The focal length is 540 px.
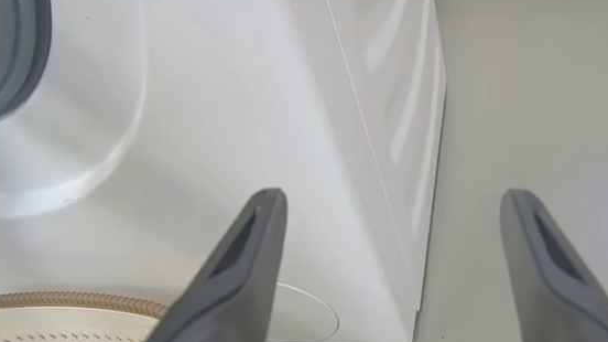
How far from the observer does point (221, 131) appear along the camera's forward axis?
0.31m

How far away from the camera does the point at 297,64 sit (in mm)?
259

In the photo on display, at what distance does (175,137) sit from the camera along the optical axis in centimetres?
32.0

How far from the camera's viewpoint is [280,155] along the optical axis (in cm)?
30.8

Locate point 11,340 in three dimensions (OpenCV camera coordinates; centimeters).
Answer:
(-24.9, 14.4, 51.2)

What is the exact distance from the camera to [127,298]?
1.458 feet

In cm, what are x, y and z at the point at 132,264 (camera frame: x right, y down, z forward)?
(-12.8, 6.9, 43.7)

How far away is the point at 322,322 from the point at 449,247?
156 mm

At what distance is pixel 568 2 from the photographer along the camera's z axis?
2.495 ft

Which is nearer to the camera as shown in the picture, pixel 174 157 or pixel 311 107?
pixel 311 107

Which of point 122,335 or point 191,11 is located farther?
point 122,335

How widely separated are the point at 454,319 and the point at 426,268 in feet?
0.19

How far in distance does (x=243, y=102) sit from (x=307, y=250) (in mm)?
126

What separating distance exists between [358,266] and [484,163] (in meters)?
0.28

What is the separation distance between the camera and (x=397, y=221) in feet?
1.32

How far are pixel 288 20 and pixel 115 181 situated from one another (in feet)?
0.59

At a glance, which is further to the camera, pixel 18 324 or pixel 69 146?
pixel 18 324

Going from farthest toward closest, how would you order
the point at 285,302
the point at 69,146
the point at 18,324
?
the point at 18,324
the point at 285,302
the point at 69,146

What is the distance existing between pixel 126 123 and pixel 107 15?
0.229 ft

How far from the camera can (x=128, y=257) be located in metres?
0.43

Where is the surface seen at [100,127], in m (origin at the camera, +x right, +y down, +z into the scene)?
(-0.125, -0.028, 0.352)

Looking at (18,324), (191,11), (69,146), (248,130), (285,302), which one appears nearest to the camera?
(191,11)

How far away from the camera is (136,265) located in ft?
1.44
